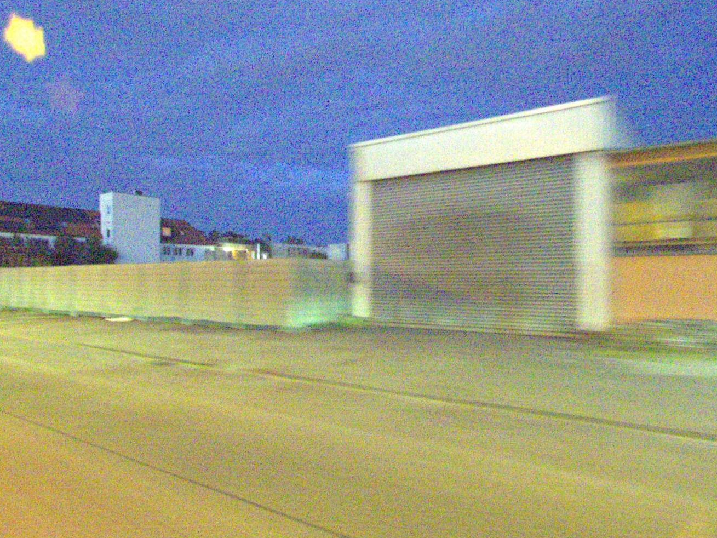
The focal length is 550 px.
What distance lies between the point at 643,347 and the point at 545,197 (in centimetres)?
406

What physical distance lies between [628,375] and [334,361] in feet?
16.7

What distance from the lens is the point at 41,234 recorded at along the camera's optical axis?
2715 inches

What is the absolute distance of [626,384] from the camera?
8.84 meters

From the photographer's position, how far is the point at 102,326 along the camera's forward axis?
19.8 metres

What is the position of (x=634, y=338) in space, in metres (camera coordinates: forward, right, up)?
(12.84, 5.94, -1.48)

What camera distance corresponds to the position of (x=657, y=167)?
13293mm

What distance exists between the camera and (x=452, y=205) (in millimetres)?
15733

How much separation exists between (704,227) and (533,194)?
3601 millimetres

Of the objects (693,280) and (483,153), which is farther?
(483,153)

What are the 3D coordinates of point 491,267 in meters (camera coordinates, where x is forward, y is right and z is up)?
(15.08, 3.46, 0.04)

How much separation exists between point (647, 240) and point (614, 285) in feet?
3.88

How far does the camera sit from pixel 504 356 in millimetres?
11246

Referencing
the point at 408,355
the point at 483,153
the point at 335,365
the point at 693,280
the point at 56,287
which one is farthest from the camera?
the point at 56,287

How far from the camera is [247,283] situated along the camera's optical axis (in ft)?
52.6

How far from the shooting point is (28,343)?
14617mm

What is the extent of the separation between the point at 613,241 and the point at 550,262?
1.45m

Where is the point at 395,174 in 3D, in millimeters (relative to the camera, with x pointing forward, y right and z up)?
(16667, 1048, 2744)

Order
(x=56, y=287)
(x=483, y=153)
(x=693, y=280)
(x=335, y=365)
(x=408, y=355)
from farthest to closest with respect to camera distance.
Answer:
1. (x=56, y=287)
2. (x=483, y=153)
3. (x=693, y=280)
4. (x=408, y=355)
5. (x=335, y=365)

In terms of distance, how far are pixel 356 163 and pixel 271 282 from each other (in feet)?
15.7

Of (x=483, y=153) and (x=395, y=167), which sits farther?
(x=395, y=167)

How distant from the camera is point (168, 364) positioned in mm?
11194

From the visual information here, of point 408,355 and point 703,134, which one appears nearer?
point 408,355
